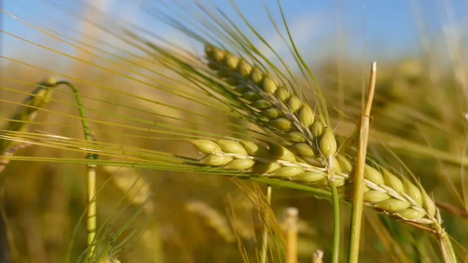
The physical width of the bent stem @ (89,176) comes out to 0.003 m.
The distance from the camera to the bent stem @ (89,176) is 0.153 m.
